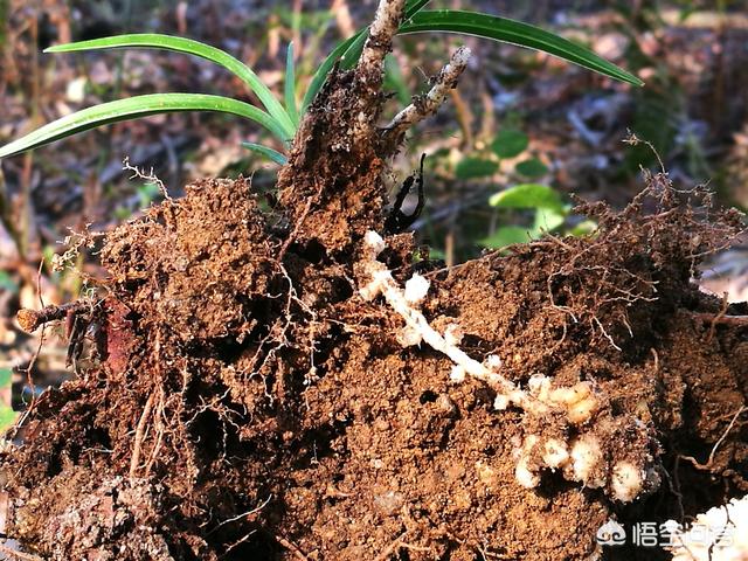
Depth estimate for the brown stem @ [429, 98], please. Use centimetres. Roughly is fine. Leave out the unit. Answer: 27
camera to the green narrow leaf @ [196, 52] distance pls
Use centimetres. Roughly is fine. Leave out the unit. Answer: 30
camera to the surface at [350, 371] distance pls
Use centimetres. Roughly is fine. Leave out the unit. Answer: 27
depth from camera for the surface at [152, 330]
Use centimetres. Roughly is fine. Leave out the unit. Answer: 27
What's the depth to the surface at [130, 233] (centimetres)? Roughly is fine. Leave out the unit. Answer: 27
